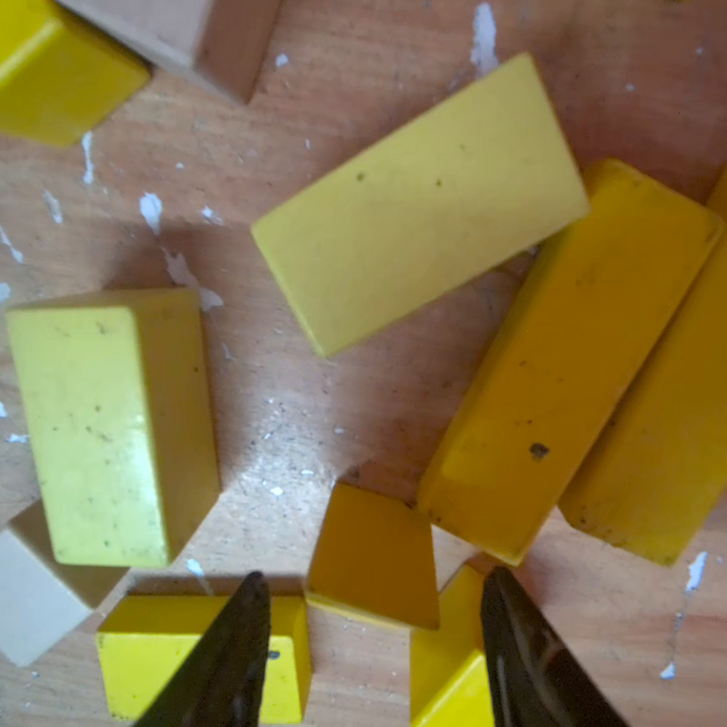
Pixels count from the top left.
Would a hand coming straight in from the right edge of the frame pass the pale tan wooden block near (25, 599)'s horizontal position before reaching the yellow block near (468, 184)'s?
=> no
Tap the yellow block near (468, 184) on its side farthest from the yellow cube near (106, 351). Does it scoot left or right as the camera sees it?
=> left
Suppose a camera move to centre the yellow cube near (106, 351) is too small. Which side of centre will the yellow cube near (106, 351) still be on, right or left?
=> left
